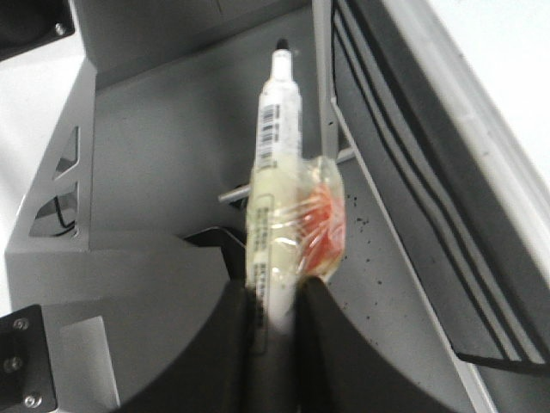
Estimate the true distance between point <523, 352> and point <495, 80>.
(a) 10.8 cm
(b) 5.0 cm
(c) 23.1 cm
c
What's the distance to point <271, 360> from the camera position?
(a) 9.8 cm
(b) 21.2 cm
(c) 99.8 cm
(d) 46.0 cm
a
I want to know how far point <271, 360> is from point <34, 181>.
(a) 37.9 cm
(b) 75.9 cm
a
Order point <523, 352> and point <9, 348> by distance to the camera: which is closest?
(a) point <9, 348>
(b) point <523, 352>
a
